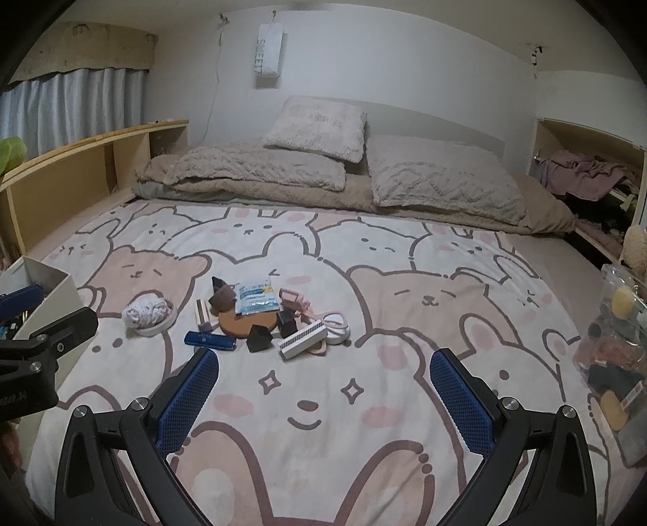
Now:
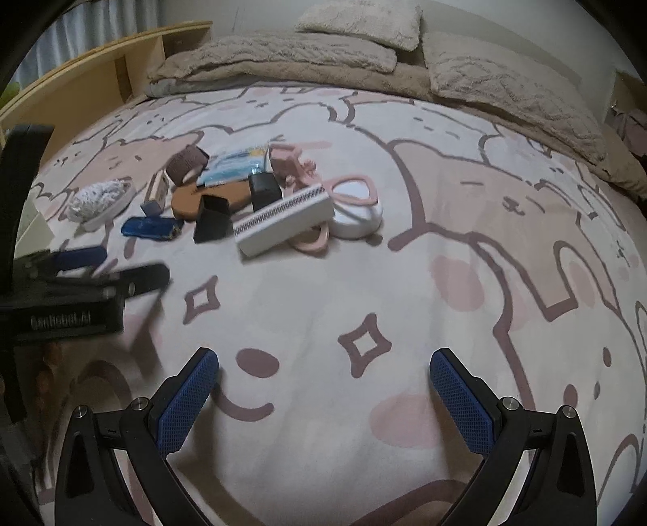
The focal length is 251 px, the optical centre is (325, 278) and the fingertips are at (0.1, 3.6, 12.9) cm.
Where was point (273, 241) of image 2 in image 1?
[299, 351]
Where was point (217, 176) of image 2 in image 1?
[249, 308]
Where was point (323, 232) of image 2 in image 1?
[323, 343]
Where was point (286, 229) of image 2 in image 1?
[305, 345]
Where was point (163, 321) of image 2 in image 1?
[250, 395]
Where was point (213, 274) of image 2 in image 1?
[271, 369]
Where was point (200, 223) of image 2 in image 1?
[248, 339]
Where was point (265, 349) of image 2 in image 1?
[310, 400]
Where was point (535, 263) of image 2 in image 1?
[443, 334]
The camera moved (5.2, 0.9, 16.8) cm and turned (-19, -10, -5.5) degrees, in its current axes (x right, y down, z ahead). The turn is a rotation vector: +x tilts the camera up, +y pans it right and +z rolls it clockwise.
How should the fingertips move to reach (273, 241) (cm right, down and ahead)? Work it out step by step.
In image 1: (299, 351)
Lens distortion: small
With the camera's turn undone = (299, 351) rotated by (19, 10, 5.5) degrees = (341, 265)
Parallax in x = 341 - 273 = 68 px
Pixels from centre = 341 - 325 = 16 px
Depth = (focal length × move right - pixels from centre × move ahead) / parallax = (251 × 5.2 - 16 × 16.8) / 68 = (1305.2 - 268.8) / 68 = 1036.4 / 68 = 15.2 cm
Right of the camera = (x - centre x) × depth / focal length = (273 - 325) × 15.2 / 251 = -3.1 cm
Down from the camera = (y - centre y) × depth / focal length = (241 - 278) × 15.2 / 251 = -2.2 cm
Offset = (right, down, depth) - fingertips = (-3.1, -2.2, 15.2) - (0.1, 3.6, 12.9) = (-3.2, -5.8, 2.3) cm
If I closed now, would that point be between the fingertips? no
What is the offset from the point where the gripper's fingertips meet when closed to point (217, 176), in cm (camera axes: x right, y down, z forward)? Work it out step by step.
In image 1: (249, 308)
Lens distortion: too large to triangulate
Depth by eye ≈ 20.6 cm
Right of the camera ≈ -10.2 cm
Down from the camera ≈ -9.6 cm
Offset = (right, down, depth) - fingertips = (-10.2, -9.6, 20.6) - (0.1, 3.6, 12.9) = (-10.3, -13.2, 7.7) cm
If I closed now, would that point be between the fingertips? no
